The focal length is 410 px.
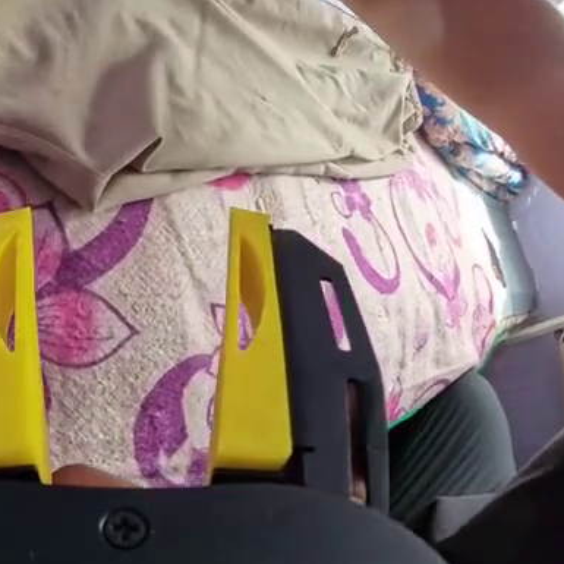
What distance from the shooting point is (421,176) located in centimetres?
96.1

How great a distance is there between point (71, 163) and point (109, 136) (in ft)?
0.127

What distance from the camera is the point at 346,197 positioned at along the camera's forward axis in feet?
1.989

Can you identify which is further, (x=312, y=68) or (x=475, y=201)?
(x=475, y=201)

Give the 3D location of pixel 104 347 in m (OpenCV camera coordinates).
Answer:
(-0.108, 0.044, 0.243)

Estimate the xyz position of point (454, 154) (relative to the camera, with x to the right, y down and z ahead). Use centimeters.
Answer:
(52.4, -34.2, 116.1)

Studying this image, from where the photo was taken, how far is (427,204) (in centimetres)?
92.1

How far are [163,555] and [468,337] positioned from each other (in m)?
0.932

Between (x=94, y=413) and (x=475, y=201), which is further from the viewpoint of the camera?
(x=475, y=201)

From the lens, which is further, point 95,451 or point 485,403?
point 485,403

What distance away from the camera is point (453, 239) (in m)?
1.007

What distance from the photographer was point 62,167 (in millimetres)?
235

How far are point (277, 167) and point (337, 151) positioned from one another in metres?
0.164

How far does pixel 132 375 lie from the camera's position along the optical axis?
0.256m

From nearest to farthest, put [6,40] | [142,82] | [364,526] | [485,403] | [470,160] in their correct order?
1. [364,526]
2. [6,40]
3. [142,82]
4. [485,403]
5. [470,160]

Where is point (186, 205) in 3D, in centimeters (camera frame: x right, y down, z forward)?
(-7.9, -6.4, 34.0)

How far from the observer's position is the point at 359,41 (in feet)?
2.341

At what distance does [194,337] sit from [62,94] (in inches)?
7.95

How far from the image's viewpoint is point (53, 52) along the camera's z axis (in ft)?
0.740

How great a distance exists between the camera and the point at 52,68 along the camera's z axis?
0.225 meters

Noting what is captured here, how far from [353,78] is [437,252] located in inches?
15.28

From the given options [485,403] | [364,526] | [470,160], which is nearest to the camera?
[364,526]

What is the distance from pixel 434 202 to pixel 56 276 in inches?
36.36
